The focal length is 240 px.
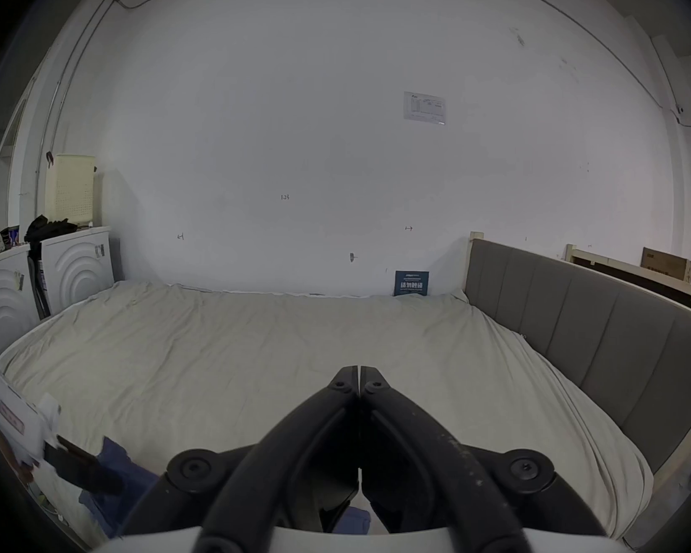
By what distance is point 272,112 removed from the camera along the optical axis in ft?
3.205

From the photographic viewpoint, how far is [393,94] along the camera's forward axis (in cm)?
94.6

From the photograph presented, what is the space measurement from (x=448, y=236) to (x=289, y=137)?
3.102 feet

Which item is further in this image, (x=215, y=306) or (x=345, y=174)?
(x=345, y=174)

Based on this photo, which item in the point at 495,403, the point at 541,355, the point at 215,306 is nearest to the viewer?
the point at 495,403

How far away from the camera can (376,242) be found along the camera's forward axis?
114.7 centimetres

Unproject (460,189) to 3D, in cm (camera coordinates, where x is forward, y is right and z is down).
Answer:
(106.7, 58.1, -44.4)

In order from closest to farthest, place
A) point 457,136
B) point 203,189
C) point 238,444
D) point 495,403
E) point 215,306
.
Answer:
point 238,444 < point 495,403 < point 215,306 < point 457,136 < point 203,189

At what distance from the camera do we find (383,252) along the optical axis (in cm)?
115.9

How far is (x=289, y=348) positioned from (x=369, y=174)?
0.846m

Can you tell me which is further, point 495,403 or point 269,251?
point 269,251

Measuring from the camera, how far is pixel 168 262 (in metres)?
1.184

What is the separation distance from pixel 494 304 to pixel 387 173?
0.762 m

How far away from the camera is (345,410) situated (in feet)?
0.255

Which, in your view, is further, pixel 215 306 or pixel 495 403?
pixel 215 306

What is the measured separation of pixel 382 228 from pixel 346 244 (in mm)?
190

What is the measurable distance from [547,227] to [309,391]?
1.549 metres

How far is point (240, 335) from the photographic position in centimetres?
70.9

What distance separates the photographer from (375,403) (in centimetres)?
7.8

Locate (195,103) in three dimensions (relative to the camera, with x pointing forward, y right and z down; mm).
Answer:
(937, -881, -960)

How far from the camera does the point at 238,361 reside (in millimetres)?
578

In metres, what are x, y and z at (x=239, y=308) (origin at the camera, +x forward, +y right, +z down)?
(0.913, -0.435, 0.133)

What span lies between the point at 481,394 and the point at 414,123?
1.167 m
